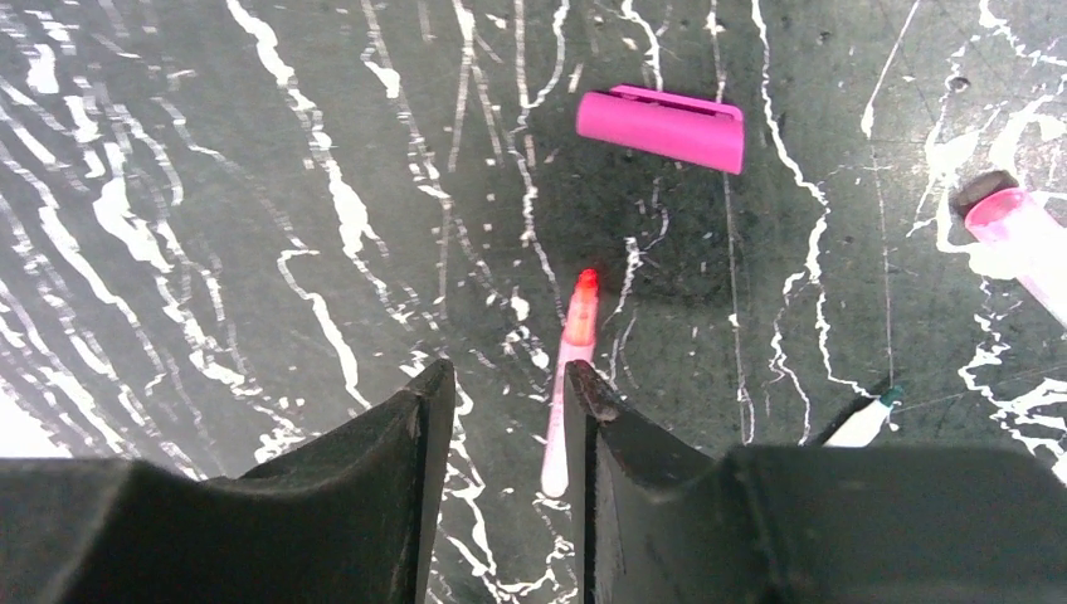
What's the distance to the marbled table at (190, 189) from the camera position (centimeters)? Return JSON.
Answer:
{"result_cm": 21.5}
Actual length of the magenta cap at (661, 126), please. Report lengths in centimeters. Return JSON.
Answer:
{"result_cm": 4.1}
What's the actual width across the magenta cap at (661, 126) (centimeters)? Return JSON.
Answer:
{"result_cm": 1.5}
